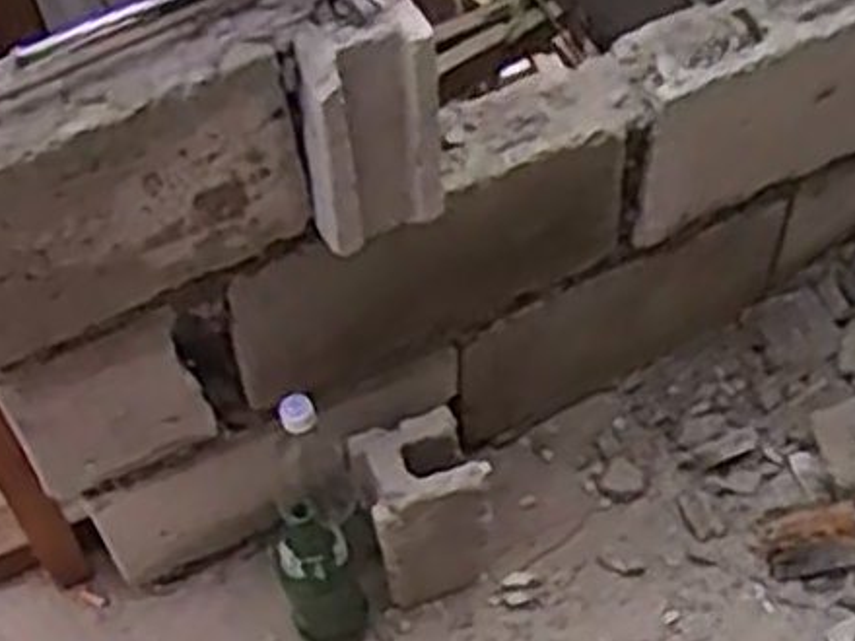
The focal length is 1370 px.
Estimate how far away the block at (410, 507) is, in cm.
141.2
